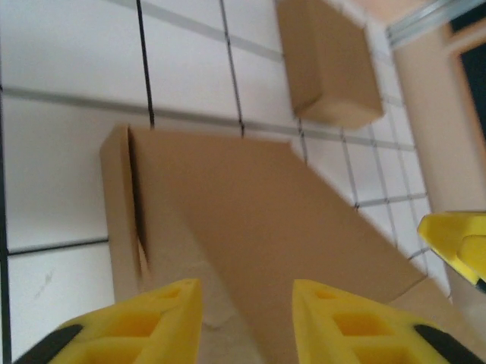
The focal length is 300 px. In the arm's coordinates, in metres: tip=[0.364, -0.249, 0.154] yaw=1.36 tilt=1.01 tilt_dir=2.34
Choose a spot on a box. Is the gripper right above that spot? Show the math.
Box: at (250, 197)
Going straight down, the gripper lands at: (100, 288)
Error right in the image ≈ 0.052 m
Error up in the image ≈ 0.052 m
Image right, in the arm's axes = (cos(yaw), sin(yaw)) = (cos(1.36), sin(1.36)) = (0.209, 0.978)
Image up, in the arm's axes = (-sin(yaw), cos(yaw)) = (-0.978, 0.209)
Move = error right * image right + error up * image up = 0.052 * (0.209, 0.978) + 0.052 * (-0.978, 0.209) = (-0.040, 0.062) m
New position = tip + move = (0.364, -0.249) + (-0.040, 0.062) = (0.324, -0.187) m
Distance to move = sqrt((-0.040)^2 + 0.062^2) = 0.074 m
Lined up (within 0.02 m)? 0.074 >= 0.02, so no
